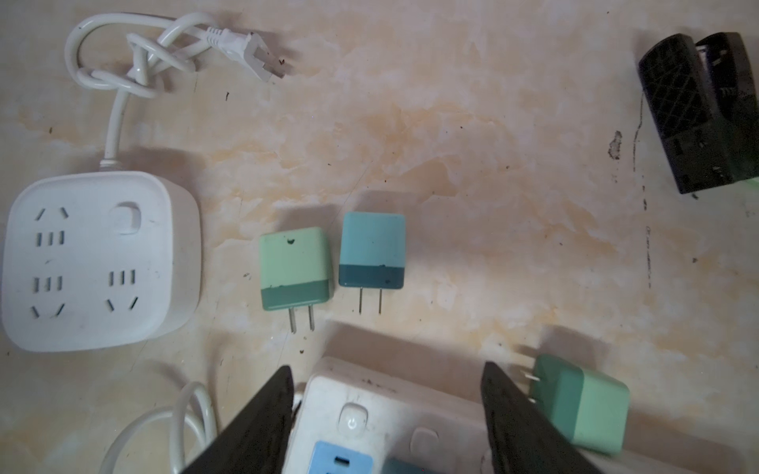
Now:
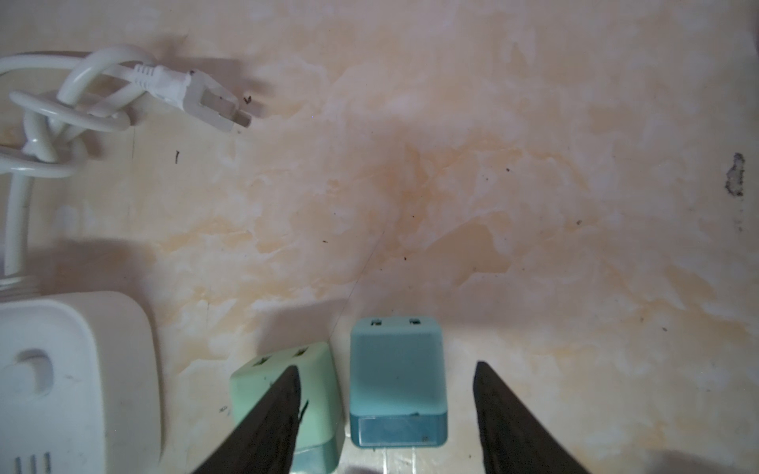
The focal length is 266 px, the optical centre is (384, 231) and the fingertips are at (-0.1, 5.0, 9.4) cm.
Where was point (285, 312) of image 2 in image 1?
[297, 210]
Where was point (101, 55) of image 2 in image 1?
[189, 16]
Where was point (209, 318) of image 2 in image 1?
[241, 210]
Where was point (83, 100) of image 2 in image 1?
[169, 46]
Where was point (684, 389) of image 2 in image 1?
[571, 285]
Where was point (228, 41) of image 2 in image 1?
[271, 20]
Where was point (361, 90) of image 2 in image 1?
[363, 63]
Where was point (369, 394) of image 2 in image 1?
[353, 250]
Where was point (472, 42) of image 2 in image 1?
[444, 39]
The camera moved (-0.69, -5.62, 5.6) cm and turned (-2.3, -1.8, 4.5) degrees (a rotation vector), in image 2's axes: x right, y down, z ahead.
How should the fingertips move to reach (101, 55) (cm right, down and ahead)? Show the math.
Match in image 1: (189, 16)
Lens distortion: small
Corrected for the turn = (189, 16) rotated by (2.3, 1.8, -4.5) degrees = (179, 19)
Disparity in x = 179 - 101 = 78 px
Pixels from centre = 179 - 384 = -205 px
Depth = (focal length · move right - pixels from centre · move ahead) / disparity = (266 · (-0.69) - (-205) · 5.6) / 78 = (-183.54 - (-1148)) / 78 = 964.46 / 78 = 12.4 cm
Right of the camera ≈ -13.3 cm
Down from the camera ≈ -7.7 cm
Offset = (right, down, depth) - fingertips = (-13.3, -7.7, 12.4) - (-0.1, 5.0, 9.4) = (-13.2, -12.7, 3.0) cm
If I closed now, would that point be between the fingertips? no
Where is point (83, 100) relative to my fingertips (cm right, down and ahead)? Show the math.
Match in image 1: (169, 46)
Lens distortion: small
Corrected for the turn = (169, 46) rotated by (2.3, 1.8, -4.5) degrees = (163, 52)
Disparity in x = 163 - 83 = 80 px
Pixels from centre = 163 - 384 = -221 px
Depth = (focal length · move right - pixels from centre · move ahead) / disparity = (266 · (-0.69) - (-221) · 5.6) / 80 = (-183.54 - (-1237.6)) / 80 = 1054.06 / 80 = 13.2 cm
Right of the camera ≈ -15.0 cm
Down from the camera ≈ -6.1 cm
Offset = (right, down, depth) - fingertips = (-15.0, -6.1, 13.2) - (-0.1, 5.0, 9.4) = (-14.9, -11.1, 3.8) cm
If I closed now, would that point be between the fingertips? no
